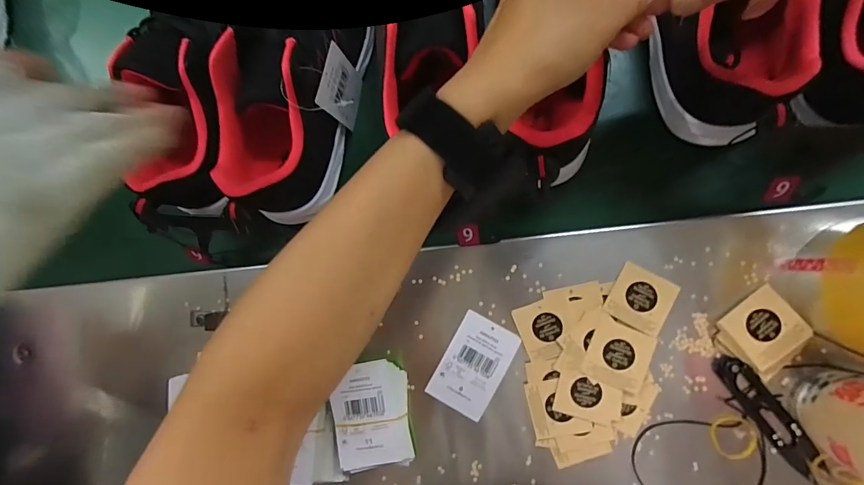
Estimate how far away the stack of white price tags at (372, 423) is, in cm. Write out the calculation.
Edge pixels: (364, 362), (380, 465)
Real span ≈ 8.4 cm
Apparent span = √((380 − 364)² + (465 − 362)²) = 104 px
Focal length ≈ 400 px
Depth = focal length × real span / apparent span = 400 × 8.4 / 104 = 32.3 cm
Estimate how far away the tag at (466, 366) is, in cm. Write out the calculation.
Edge pixels: (496, 324), (450, 408)
Real span ≈ 7.7 cm
Apparent span = √((496 − 450)² + (408 − 324)²) = 96 px
Depth = focal length × real span / apparent span = 400 × 7.7 / 96 = 32.1 cm
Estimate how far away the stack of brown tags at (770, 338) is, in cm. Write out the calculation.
Edge pixels: (736, 305), (791, 359)
Real span ≈ 5.5 cm
Apparent span = √((791 − 736)² + (359 − 305)²) = 77 px
Depth = focal length × real span / apparent span = 400 × 5.5 / 77 = 28.6 cm
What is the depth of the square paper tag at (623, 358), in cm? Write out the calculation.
Edge pixels: (589, 343), (648, 370)
Real span ≈ 5.0 cm
Apparent span = √((648 − 589)² + (370 − 343)²) = 65 px
Depth = focal length × real span / apparent span = 400 × 5.0 / 65 = 30.8 cm
